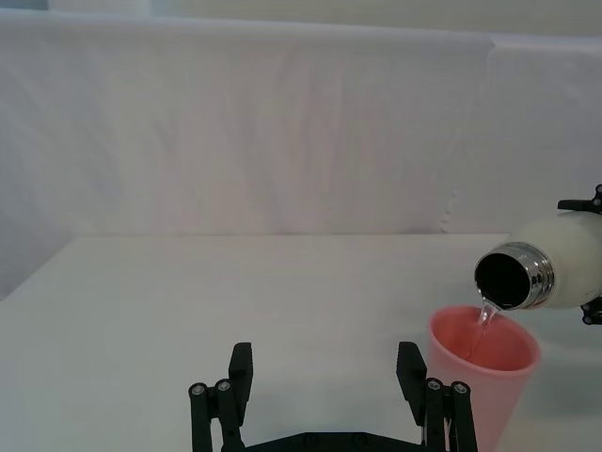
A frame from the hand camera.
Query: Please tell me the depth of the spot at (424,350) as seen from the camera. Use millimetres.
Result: 380 millimetres from the camera.
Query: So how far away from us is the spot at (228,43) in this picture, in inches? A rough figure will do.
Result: About 19 inches from the camera.
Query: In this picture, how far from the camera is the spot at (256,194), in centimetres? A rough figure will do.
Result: About 58 centimetres from the camera.
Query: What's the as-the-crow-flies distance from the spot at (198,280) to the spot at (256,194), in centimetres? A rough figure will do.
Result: ~17 centimetres
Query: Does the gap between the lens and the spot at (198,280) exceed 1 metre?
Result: No.
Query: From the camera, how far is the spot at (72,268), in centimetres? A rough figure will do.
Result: 50 centimetres.
